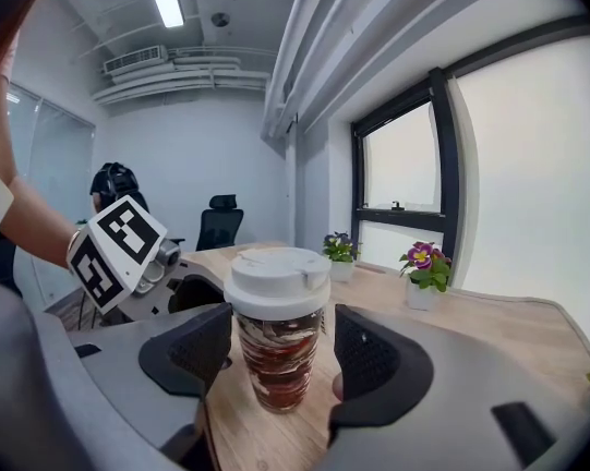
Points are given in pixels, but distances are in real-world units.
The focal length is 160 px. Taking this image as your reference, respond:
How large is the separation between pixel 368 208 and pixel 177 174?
2480 millimetres

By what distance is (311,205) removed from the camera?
193.0 cm

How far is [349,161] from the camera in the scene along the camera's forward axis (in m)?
1.459

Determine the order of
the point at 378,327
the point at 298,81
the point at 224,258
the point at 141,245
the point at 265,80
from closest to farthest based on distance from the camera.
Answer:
1. the point at 378,327
2. the point at 141,245
3. the point at 224,258
4. the point at 298,81
5. the point at 265,80

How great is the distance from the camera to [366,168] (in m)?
1.413

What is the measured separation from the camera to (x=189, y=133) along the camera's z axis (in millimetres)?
1875

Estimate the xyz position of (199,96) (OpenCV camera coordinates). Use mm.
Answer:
(-1438, -2134, 1789)

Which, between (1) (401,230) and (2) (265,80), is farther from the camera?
(2) (265,80)

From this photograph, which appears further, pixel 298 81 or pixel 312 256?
pixel 298 81

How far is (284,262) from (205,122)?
278.6 cm

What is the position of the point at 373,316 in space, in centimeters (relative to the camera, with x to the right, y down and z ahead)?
(4.0, 4.1, 7.5)

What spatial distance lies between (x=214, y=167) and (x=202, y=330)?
2.531 meters

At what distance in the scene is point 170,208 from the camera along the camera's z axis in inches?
78.06

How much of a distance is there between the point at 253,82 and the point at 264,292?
2.767 m

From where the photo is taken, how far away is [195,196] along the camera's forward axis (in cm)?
207.8

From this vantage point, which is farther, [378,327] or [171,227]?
[171,227]

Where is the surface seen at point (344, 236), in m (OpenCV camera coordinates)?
(0.146, 0.002, 0.484)

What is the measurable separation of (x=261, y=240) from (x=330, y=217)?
133.3cm

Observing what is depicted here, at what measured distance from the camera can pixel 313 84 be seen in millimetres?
1032

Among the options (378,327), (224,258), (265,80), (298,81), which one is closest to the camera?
(378,327)

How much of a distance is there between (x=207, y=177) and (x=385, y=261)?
2.392 meters

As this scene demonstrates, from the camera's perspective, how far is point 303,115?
5.327 feet

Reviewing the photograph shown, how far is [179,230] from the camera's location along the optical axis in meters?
2.076
